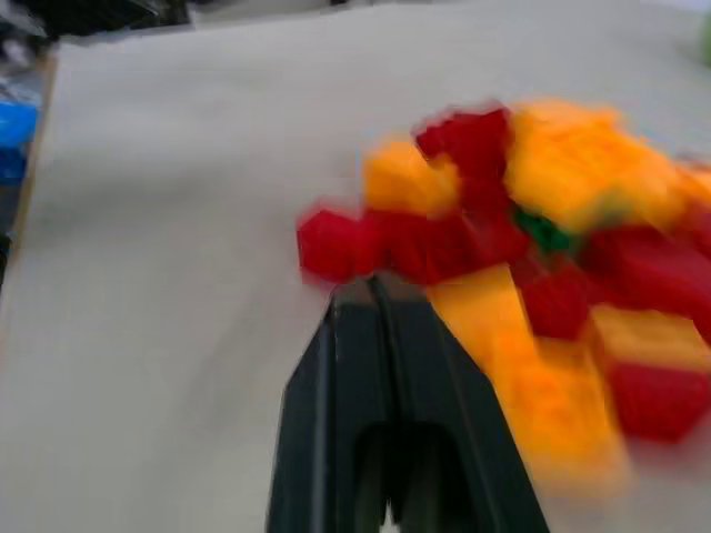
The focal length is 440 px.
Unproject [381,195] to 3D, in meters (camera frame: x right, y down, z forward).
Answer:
(0.016, -0.035, 0.220)

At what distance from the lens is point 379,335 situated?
0.068 meters

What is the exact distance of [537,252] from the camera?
0.195 meters

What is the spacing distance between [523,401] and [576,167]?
0.103 m

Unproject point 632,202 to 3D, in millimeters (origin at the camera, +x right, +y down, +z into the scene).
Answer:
(117, -26, 179)

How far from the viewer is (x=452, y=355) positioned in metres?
0.067

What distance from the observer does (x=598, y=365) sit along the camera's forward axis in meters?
0.141

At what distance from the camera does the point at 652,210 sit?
0.183 m

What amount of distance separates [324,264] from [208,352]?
63 millimetres

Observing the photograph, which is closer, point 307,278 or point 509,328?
point 509,328

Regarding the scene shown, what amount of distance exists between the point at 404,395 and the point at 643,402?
12.1 cm

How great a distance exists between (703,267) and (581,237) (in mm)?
44

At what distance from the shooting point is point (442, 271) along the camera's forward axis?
0.184m

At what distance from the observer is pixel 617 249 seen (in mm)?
173

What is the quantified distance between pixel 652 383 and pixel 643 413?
1.2cm

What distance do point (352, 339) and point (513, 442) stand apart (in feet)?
0.087

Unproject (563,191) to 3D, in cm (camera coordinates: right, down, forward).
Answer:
(8.8, -3.0, 17.9)

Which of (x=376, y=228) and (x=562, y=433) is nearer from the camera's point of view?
(x=562, y=433)

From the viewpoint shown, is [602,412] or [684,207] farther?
[684,207]

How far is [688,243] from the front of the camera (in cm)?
18.0

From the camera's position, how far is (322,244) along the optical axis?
0.193 m
